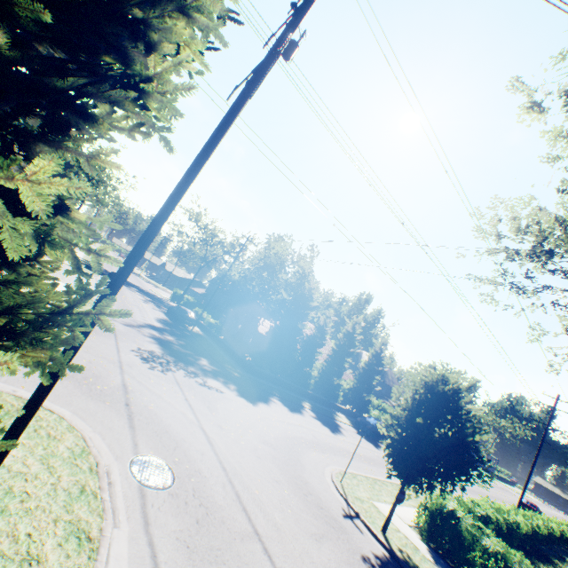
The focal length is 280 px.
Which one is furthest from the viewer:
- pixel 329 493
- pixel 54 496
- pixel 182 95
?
pixel 329 493

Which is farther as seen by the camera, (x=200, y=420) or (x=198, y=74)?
(x=200, y=420)

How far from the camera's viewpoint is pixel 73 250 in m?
3.41

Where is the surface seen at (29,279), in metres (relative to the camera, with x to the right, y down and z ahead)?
(-2.15, -0.04, 2.41)

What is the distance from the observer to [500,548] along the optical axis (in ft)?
31.9

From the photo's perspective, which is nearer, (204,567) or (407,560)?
(204,567)

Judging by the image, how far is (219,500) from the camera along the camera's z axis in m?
7.04

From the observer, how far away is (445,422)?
10.4m

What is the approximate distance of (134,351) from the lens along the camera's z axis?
14.1 meters

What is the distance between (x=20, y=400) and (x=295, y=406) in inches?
738

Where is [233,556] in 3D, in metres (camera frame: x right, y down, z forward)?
(-1.00, 5.43, 5.65)

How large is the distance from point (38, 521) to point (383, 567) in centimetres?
890

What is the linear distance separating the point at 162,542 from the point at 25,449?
3066mm

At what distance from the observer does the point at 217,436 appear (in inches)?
403

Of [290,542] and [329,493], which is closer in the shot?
[290,542]

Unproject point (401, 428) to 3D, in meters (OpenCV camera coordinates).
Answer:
(4.37, 5.36, 10.55)

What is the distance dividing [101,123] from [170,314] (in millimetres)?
33464

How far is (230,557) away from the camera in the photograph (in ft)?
18.3

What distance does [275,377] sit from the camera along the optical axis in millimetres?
26375

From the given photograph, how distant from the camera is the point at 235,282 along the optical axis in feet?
102

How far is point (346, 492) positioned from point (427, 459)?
378 centimetres

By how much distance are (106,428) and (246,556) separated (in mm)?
4469

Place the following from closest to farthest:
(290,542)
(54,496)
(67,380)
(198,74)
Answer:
(198,74)
(54,496)
(290,542)
(67,380)
